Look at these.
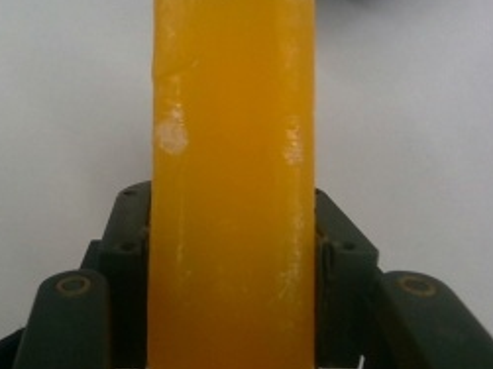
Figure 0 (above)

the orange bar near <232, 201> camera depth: 7.7 centimetres
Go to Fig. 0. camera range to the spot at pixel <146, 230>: 8.4 centimetres
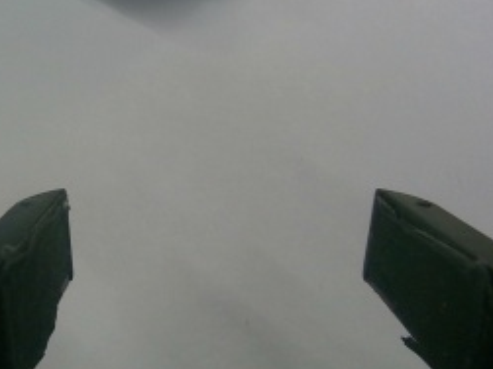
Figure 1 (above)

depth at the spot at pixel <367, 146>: 20.5 centimetres
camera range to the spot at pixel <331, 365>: 15.6 centimetres
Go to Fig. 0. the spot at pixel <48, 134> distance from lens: 18.7 centimetres
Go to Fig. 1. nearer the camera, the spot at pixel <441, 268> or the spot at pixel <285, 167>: the spot at pixel <441, 268>
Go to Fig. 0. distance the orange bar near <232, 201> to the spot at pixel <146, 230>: 2.0 centimetres
